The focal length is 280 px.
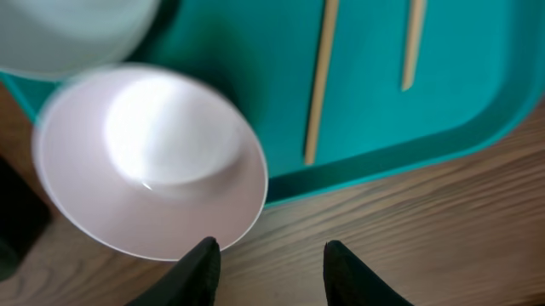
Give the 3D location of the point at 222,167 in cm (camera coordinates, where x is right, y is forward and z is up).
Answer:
(-3.5, 19.0, -0.9)

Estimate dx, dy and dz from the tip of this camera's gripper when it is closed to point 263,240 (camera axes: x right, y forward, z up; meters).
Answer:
(-0.008, 0.145, -0.042)

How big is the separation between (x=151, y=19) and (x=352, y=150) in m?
0.153

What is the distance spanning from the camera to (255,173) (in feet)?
0.564

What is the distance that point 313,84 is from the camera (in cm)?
17.7

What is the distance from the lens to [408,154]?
193mm

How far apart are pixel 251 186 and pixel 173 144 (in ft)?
0.199

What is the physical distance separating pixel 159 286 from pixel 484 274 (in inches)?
12.67

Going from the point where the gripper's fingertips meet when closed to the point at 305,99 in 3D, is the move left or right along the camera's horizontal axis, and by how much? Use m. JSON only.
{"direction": "right", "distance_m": 0.021}

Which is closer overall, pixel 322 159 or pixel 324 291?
pixel 322 159

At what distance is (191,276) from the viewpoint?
0.065 m

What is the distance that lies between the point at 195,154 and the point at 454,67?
178 millimetres

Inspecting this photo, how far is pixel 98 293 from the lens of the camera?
0.867ft

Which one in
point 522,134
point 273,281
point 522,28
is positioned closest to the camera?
point 522,28

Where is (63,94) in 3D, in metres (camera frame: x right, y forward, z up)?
(-0.102, 0.133, 0.029)

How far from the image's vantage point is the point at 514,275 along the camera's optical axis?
269 millimetres

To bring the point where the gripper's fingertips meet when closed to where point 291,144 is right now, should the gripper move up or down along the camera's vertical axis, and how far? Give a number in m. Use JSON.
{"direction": "up", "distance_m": 0.040}

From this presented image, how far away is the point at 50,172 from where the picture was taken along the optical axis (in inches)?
5.84

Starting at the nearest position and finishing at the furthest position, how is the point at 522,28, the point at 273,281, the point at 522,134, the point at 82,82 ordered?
the point at 82,82 < the point at 522,28 < the point at 522,134 < the point at 273,281

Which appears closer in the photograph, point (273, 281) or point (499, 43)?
point (499, 43)

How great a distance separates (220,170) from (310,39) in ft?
0.335

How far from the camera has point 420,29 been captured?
16.3 centimetres

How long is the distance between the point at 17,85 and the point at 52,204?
10.2 centimetres

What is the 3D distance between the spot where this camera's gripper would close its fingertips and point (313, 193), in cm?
10.5

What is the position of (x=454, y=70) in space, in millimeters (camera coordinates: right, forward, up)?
(115, 175, 54)

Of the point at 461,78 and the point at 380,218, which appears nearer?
the point at 461,78

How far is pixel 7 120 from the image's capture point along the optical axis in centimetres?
18.5
